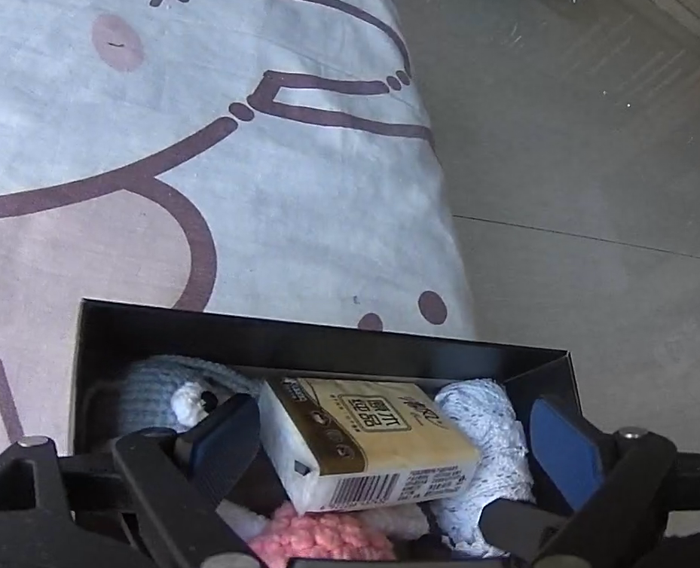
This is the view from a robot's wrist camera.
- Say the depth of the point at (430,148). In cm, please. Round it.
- The depth is 36 cm.
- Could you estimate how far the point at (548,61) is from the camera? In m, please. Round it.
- 0.87 m, roughly.
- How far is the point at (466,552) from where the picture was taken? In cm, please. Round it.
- It's roughly 21 cm from the lens.
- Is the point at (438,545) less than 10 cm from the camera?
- nope
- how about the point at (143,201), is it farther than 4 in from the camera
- yep
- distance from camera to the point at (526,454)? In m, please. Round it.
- 0.23 m or so.
